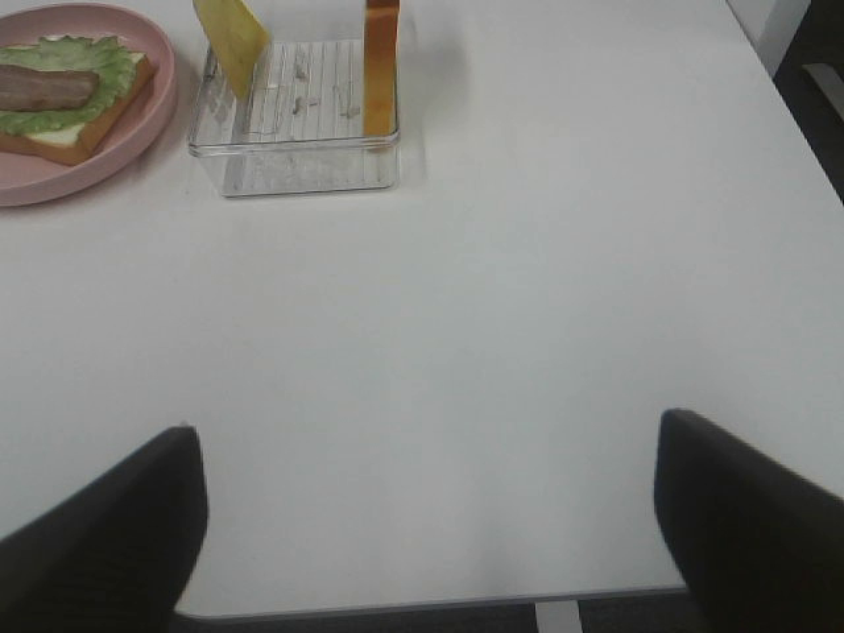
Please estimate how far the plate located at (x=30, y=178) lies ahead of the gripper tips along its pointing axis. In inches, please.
13.9 in along the approach axis.
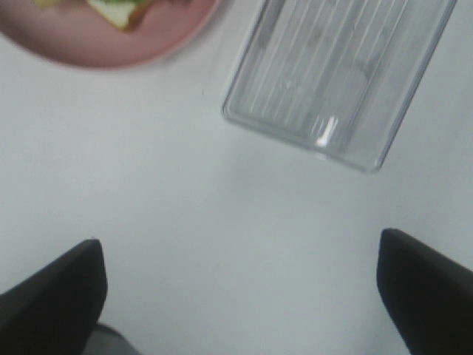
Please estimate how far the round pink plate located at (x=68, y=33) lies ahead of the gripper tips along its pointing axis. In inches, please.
8.2 in along the approach axis.
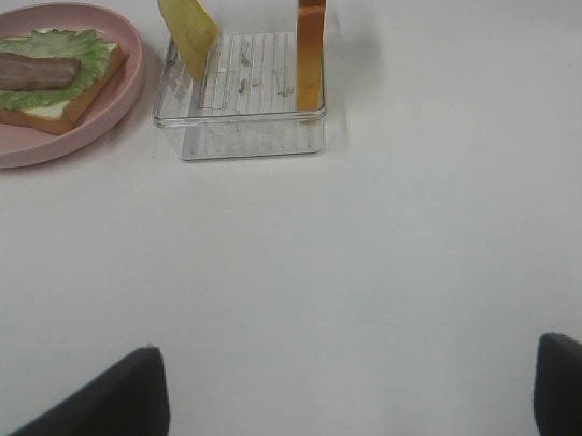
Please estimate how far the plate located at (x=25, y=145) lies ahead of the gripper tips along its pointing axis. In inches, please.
13.9 in along the approach axis.
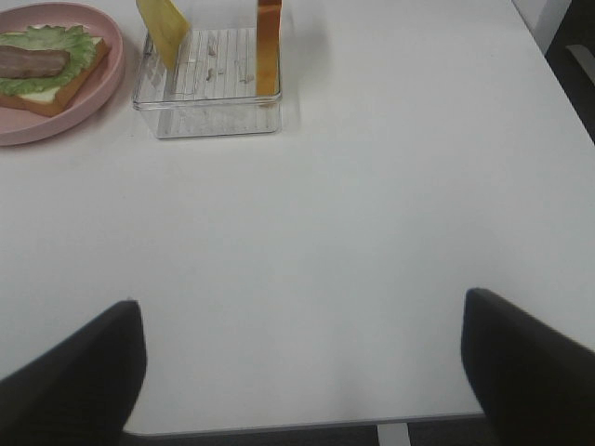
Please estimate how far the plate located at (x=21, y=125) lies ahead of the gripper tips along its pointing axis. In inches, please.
13.9 in along the approach axis.
